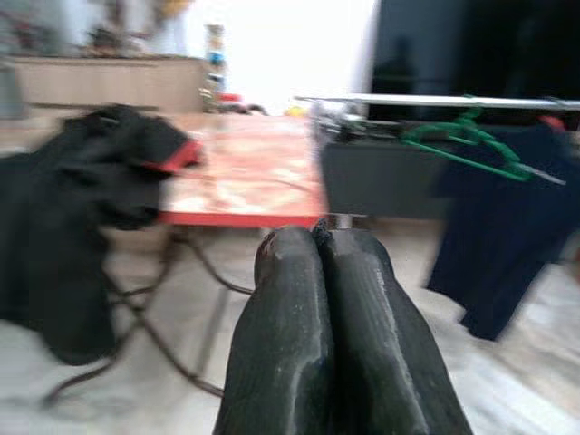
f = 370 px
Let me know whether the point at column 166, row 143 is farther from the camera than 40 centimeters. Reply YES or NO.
YES
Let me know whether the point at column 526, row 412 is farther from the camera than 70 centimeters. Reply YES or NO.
YES
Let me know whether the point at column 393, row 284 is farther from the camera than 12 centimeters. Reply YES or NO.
NO
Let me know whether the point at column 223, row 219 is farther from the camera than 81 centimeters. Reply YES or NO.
NO
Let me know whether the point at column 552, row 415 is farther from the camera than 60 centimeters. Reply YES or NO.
YES
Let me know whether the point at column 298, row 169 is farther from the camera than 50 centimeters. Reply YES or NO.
YES
